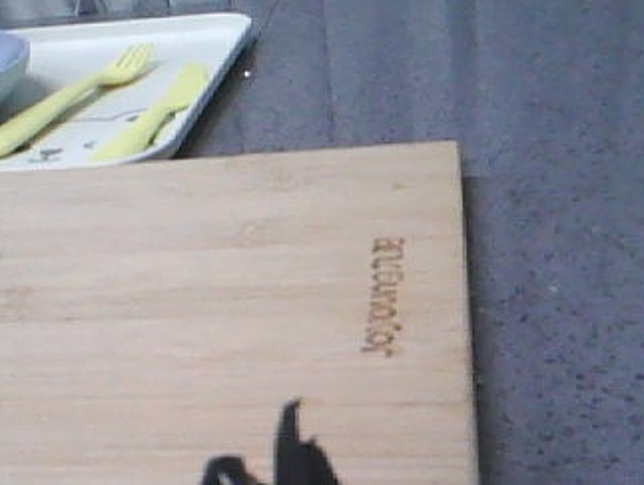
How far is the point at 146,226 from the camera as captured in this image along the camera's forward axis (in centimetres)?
34.5

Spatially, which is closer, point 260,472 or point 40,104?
point 260,472

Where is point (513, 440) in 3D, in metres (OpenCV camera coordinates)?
(0.047, 0.049, 0.248)

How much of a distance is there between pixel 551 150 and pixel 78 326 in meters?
0.219

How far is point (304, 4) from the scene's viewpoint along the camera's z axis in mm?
697

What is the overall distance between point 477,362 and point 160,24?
42.7cm

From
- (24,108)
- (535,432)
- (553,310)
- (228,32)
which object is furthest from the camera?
(228,32)

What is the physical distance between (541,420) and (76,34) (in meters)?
0.488

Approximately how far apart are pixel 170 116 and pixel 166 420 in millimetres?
278

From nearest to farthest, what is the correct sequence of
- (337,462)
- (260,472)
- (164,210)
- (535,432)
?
(260,472) < (337,462) < (535,432) < (164,210)

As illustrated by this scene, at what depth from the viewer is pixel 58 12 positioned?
76.1cm

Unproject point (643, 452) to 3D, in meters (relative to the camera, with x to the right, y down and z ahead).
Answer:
(0.076, 0.050, 0.241)

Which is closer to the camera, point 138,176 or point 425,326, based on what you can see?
point 425,326

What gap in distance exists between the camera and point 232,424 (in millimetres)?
237

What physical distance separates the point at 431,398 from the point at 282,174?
0.515 feet

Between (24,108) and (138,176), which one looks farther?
(24,108)

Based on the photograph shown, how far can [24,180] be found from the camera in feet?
1.313

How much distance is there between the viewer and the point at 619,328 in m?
0.290

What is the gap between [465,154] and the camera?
1.378 feet

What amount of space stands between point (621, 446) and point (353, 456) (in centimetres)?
6.8

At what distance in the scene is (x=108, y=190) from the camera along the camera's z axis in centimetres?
37.9

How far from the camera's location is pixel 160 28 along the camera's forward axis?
64.1cm

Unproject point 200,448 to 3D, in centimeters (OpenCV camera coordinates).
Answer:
(-2.9, 4.8, 22.9)
